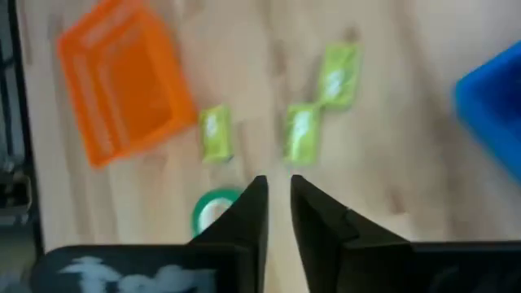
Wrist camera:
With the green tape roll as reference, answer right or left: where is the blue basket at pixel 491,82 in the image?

Right.

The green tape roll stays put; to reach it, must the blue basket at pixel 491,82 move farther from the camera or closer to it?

Farther.

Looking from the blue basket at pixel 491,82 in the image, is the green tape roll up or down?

Down.

